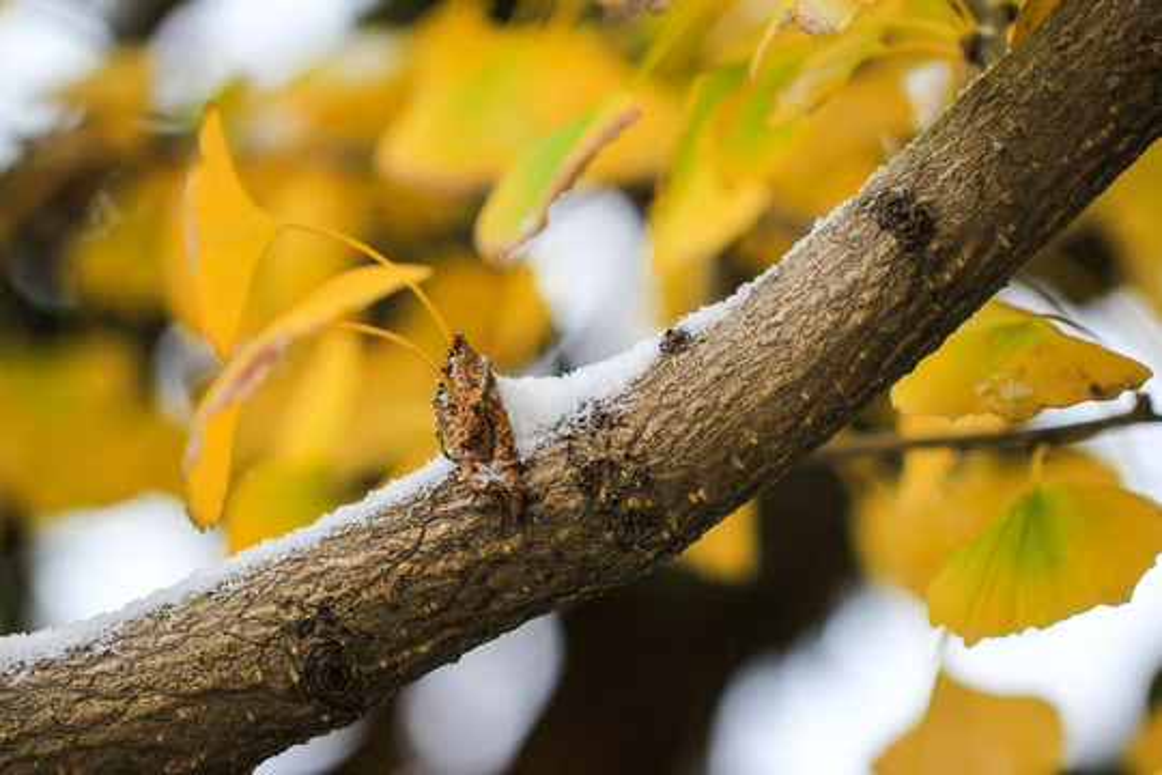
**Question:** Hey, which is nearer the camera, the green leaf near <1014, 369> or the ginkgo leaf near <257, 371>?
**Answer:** ginkgo leaf

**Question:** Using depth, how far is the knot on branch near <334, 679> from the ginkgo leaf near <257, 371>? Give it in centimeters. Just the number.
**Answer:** 7.4

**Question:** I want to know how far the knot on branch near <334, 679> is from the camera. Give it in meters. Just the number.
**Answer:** 0.330

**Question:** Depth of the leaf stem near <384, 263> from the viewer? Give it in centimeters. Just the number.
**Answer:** 33.3

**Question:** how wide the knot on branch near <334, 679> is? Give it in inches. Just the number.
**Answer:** 0.4

